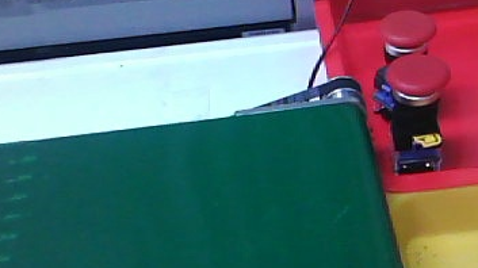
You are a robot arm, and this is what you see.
Measured across, the red button seen at column 417, row 75 comes to 4 cm.
The estimated depth of the red button seen at column 417, row 75 from the camera is 40 cm.
